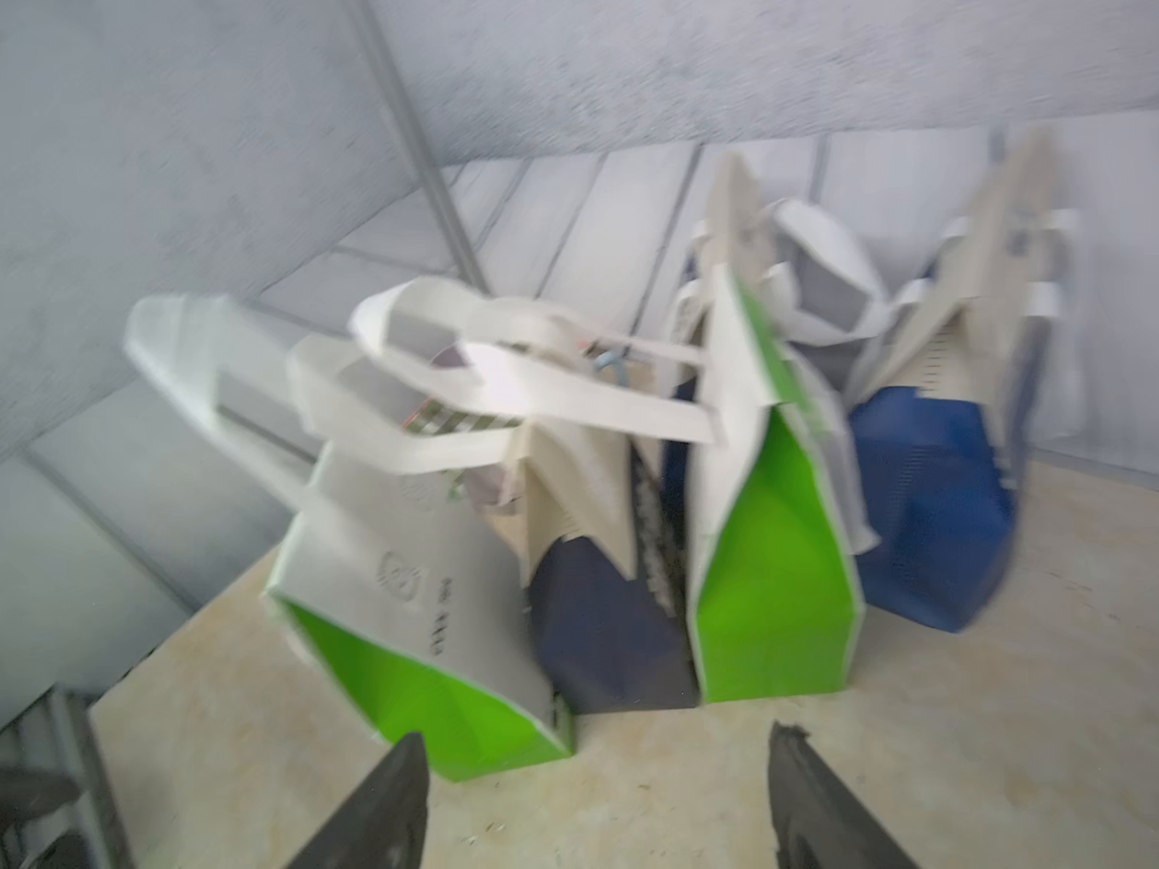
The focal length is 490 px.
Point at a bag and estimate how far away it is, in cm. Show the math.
Position in the image: (613, 595)
Edge pixels: (441, 278), (681, 707)
Size in pixels = sqrt((681 - 441)^2 + (707 - 278)^2) = 492 px
Physical size: about 30.1 cm
Depth = focal length * physical size / size in pixels = 490 * 30.1 / 492 = 30.0 cm
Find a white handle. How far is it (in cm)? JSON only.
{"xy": [511, 384], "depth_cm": 20.5}
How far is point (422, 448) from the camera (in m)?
0.232
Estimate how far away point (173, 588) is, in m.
0.582
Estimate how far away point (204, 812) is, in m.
0.410
